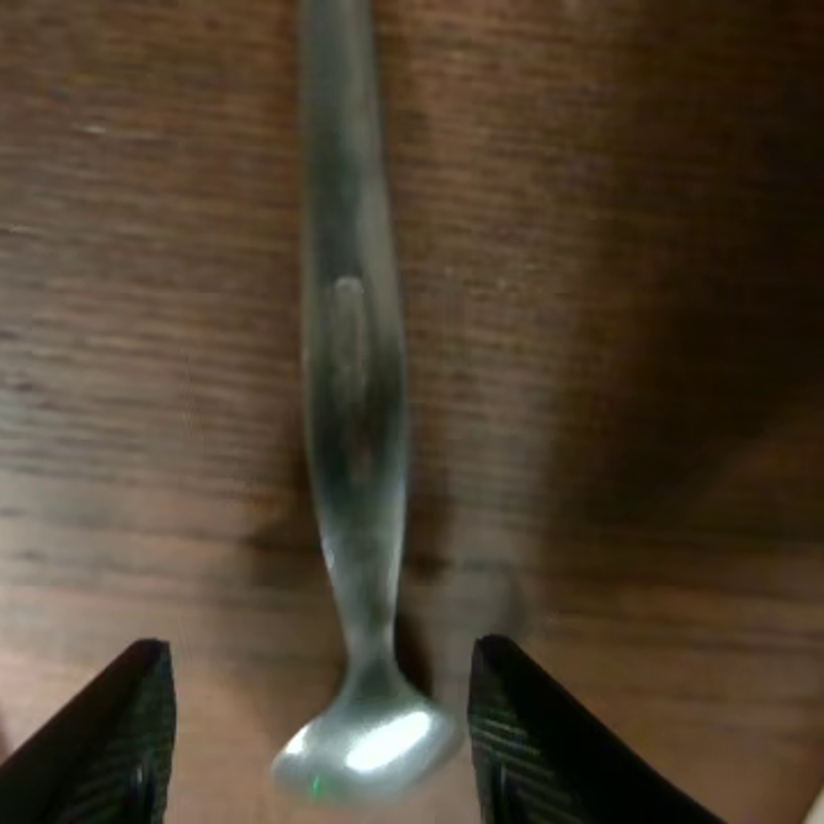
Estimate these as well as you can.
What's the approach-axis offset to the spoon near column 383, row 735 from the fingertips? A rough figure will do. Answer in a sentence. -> Looking down the gripper's axis, the fingertips are behind the spoon near column 383, row 735 by 1 cm.
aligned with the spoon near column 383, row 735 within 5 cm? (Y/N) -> Y
